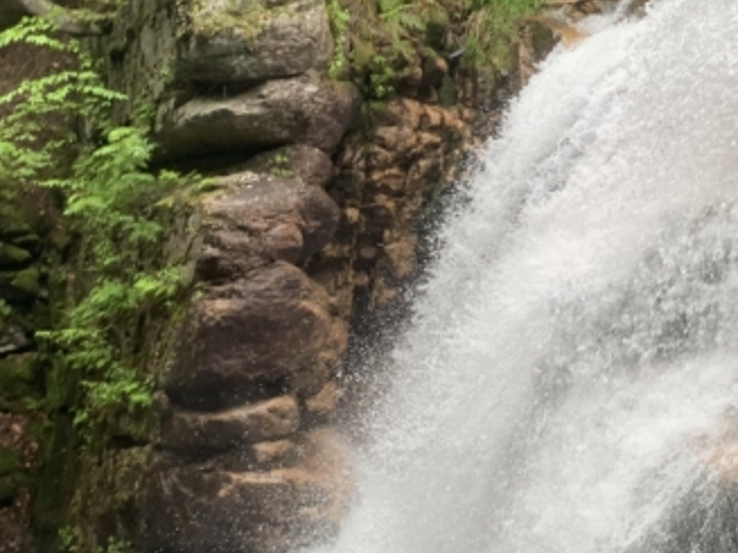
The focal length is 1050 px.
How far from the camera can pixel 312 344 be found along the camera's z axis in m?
8.65

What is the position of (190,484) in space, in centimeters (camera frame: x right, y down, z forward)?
(-130, 154, 826)

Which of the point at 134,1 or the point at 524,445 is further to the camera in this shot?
the point at 134,1

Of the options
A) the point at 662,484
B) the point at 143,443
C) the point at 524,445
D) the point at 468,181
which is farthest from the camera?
the point at 468,181

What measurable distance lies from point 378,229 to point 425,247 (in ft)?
1.74

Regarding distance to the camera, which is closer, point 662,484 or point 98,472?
point 662,484

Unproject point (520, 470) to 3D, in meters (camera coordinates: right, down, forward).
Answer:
(1.04, 1.32, 7.15)

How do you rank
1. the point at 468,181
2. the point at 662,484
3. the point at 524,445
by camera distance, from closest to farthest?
the point at 662,484 → the point at 524,445 → the point at 468,181

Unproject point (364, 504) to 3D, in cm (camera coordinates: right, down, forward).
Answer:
(0, 172, 815)

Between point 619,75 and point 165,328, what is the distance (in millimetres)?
4899

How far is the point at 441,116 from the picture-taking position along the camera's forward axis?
10617 millimetres

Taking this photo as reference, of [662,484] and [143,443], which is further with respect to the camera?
[143,443]

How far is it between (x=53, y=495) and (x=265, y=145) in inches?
137

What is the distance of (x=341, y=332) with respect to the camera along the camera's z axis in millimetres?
9193

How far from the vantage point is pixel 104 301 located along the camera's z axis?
9.06 meters

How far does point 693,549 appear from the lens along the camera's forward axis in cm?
535

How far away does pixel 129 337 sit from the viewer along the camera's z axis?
30.0 ft

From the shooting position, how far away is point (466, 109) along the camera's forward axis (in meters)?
11.0

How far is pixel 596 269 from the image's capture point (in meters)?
7.90

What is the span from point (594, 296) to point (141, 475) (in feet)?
12.3

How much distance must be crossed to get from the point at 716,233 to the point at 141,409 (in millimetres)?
4645

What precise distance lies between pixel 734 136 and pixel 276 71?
3.92 meters

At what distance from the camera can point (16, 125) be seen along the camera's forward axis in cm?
1108
